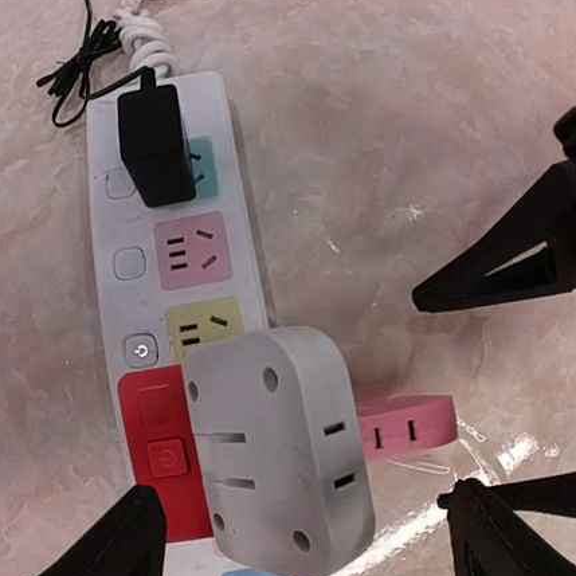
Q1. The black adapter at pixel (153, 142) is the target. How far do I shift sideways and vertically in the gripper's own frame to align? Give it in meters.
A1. 0.058m left, 0.055m up.

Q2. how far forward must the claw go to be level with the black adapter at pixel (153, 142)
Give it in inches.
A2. 4.7in.

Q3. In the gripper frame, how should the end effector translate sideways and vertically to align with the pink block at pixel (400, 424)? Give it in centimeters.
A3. 3.4cm right, 2.8cm down.

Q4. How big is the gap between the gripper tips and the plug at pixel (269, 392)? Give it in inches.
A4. 1.1in.

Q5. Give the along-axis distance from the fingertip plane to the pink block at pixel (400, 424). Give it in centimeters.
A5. 5.3cm.

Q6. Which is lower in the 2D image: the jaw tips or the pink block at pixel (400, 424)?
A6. The jaw tips.

